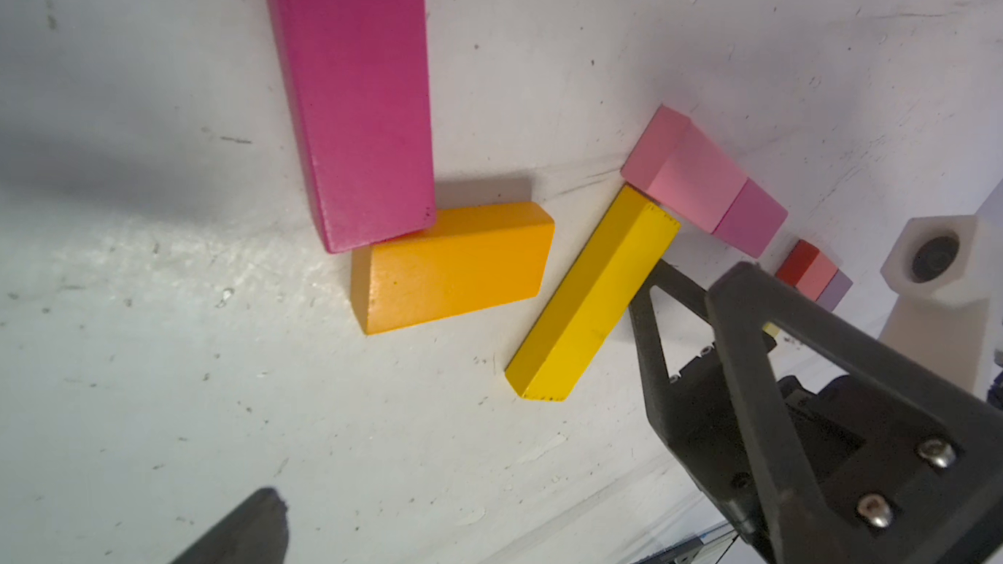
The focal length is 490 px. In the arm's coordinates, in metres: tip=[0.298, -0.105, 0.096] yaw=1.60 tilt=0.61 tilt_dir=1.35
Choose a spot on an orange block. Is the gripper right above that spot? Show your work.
Orange block: pixel (454, 264)
Where the gripper would land: (404, 307)
Gap right in the image ~ 0.016 m
Gap up in the image ~ 0.008 m
Image right, in the arm's axes = (cos(yaw), sin(yaw)) = (cos(1.60), sin(1.60)) = (-0.029, 1.000)
Image up, in the arm's axes = (-sin(yaw), cos(yaw)) = (-1.000, -0.029)
Move = gap right * image right + gap up * image up = 0.016 * (-0.029, 1.000) + 0.008 * (-1.000, -0.029) = (-0.008, 0.016) m
Goal = tip + move = (0.298, -0.105) + (-0.008, 0.016) = (0.290, -0.089) m
Length of the move = sqrt((-0.008)**2 + 0.016**2) = 0.018 m
Lined up (within 0.02 m)? 0.018 < 0.02, so yes
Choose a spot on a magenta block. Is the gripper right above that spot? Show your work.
Magenta block: pixel (356, 96)
Where the gripper would land: (404, 307)
Gap right in the image ~ -0.002 m
Gap up in the image ~ 0.059 m
Image right, in the arm's axes = (cos(yaw), sin(yaw)) = (cos(1.60), sin(1.60)) = (-0.029, 1.000)
Image up, in the arm's axes = (-sin(yaw), cos(yaw)) = (-1.000, -0.029)
Move = gap right * image right + gap up * image up = -0.002 * (-0.029, 1.000) + 0.059 * (-1.000, -0.029) = (-0.059, -0.004) m
Goal = tip + move = (0.298, -0.105) + (-0.059, -0.004) = (0.239, -0.109) m
Length of the move = sqrt((-0.059)**2 + (-0.004)**2) = 0.059 m
Lined up (within 0.02 m)? 0.059 >= 0.02, so no
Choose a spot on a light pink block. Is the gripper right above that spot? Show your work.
Light pink block: pixel (680, 169)
Where the gripper would land: (404, 307)
Gap right in the image ~ 0.109 m
Gap up in the image ~ 0.010 m
Image right, in the arm's axes = (cos(yaw), sin(yaw)) = (cos(1.60), sin(1.60)) = (-0.029, 1.000)
Image up, in the arm's axes = (-sin(yaw), cos(yaw)) = (-1.000, -0.029)
Move = gap right * image right + gap up * image up = 0.109 * (-0.029, 1.000) + 0.010 * (-1.000, -0.029) = (-0.013, 0.109) m
Goal = tip + move = (0.298, -0.105) + (-0.013, 0.109) = (0.285, 0.004) m
Length of the move = sqrt((-0.013)**2 + 0.109**2) = 0.110 m
Lined up (within 0.02 m)? 0.110 >= 0.02, so no
